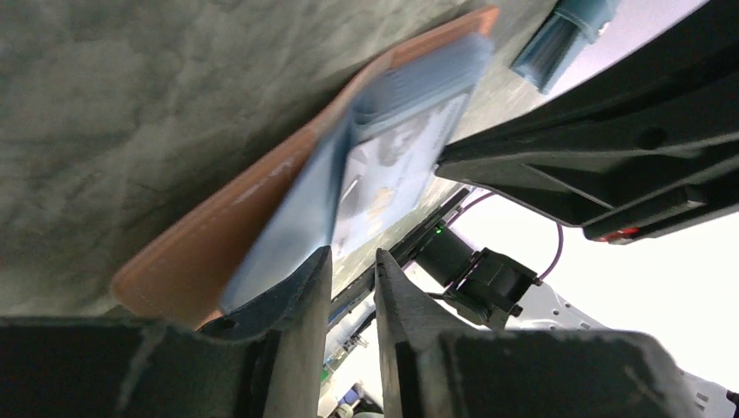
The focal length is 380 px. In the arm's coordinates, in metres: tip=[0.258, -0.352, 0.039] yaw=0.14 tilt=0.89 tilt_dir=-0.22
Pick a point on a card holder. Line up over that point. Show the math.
Card holder: at (573, 28)
Going straight down, the gripper lands at: (334, 238)
Error right in the picture ≈ 0.208 m
Error up in the picture ≈ -0.027 m, after correcting for the viewing angle (in raw pixels, the point is above the landing spot)
Picture right, in the arm's axes = (cos(yaw), sin(yaw)) = (cos(0.14), sin(0.14)) = (0.990, 0.140)
Picture up, in the arm's axes = (-sin(yaw), cos(yaw)) = (-0.140, 0.990)
Move = error right · picture right + error up · picture up = 0.208 · (0.990, 0.140) + (-0.027) · (-0.140, 0.990) = (0.210, 0.002) m
New position = tip + move = (0.258, -0.352) + (0.210, 0.002) = (0.468, -0.350) m
Length of the move = √(0.210² + 0.002²) = 0.210 m
Lined up to begin with (within 0.02 m)? 0.210 ≥ 0.02, so no
